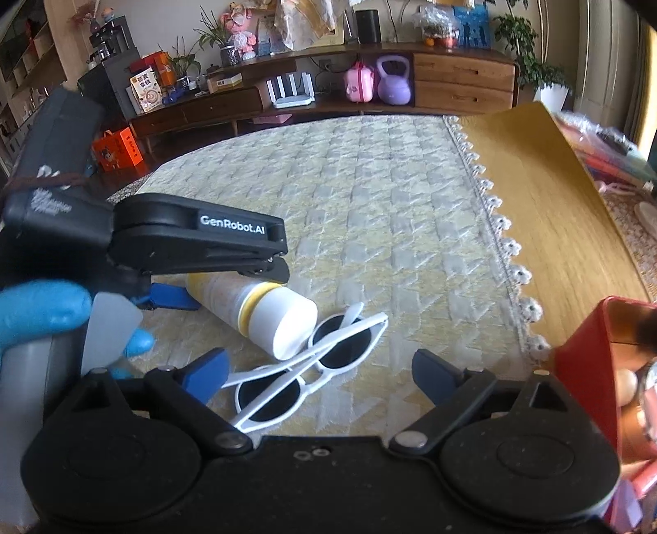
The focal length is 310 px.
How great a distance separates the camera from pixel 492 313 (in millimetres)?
207

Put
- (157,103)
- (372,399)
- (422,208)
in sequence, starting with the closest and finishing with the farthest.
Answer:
(372,399), (422,208), (157,103)

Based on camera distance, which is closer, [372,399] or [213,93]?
[372,399]

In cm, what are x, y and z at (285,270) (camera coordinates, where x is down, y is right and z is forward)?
(-0.7, -2.6, 21.6)

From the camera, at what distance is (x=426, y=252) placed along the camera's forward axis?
257 mm

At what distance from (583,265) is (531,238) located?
64 millimetres

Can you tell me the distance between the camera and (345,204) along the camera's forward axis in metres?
0.32

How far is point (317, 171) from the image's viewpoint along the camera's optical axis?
373 mm

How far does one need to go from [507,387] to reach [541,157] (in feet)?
1.37

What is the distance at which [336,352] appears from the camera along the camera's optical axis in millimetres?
201

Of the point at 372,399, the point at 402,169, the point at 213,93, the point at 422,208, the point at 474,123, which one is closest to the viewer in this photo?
the point at 372,399

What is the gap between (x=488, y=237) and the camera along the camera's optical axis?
257mm

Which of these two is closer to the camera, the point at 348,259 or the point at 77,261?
the point at 77,261

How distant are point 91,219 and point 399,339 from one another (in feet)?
0.65

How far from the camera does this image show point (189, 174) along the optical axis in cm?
43.9

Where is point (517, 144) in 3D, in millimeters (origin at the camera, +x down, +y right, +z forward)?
(-204, 294, 360)

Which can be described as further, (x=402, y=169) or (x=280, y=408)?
(x=402, y=169)

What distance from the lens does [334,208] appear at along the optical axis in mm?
316

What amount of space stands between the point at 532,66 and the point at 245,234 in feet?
5.32

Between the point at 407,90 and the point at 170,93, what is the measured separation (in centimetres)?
163.9

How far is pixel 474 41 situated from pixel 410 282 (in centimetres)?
173.6

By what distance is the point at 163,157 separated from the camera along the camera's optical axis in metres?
1.83

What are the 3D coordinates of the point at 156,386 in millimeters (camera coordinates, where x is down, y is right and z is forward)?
(30, -47, 73)
